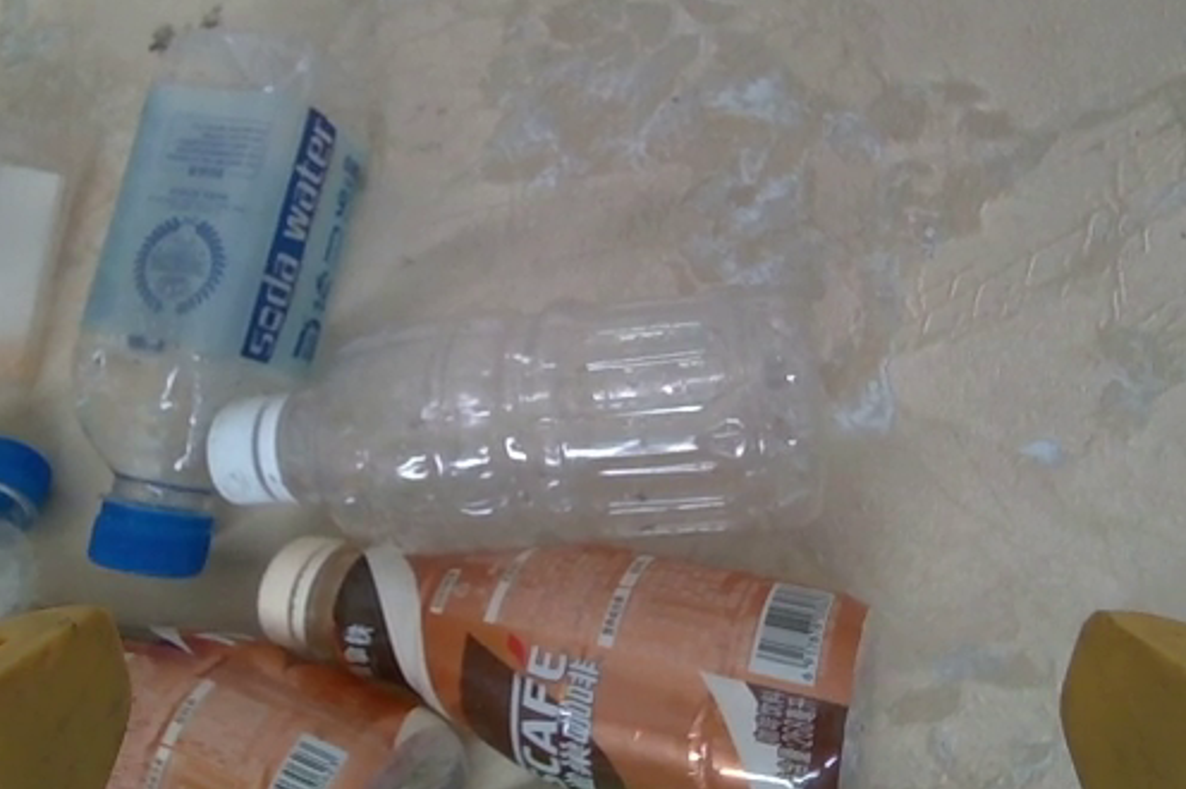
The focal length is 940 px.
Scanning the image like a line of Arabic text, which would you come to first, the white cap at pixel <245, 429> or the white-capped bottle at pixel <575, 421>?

The white-capped bottle

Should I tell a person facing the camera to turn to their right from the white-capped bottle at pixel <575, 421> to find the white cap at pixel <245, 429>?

Yes

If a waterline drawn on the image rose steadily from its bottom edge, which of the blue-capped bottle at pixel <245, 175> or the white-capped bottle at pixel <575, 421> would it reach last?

The blue-capped bottle

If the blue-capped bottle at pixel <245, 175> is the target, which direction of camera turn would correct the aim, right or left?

Left

